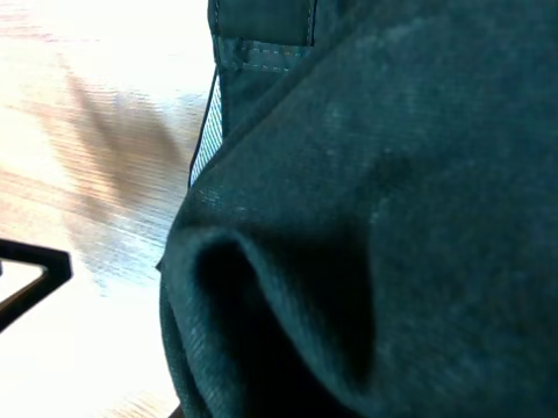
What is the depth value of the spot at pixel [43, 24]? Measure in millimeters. 239
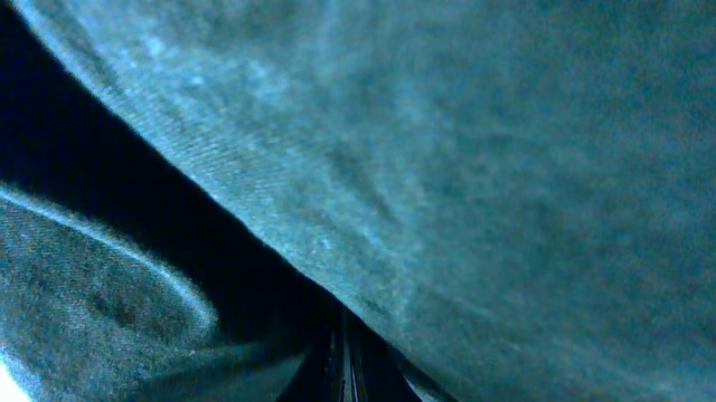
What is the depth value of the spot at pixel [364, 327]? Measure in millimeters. 83
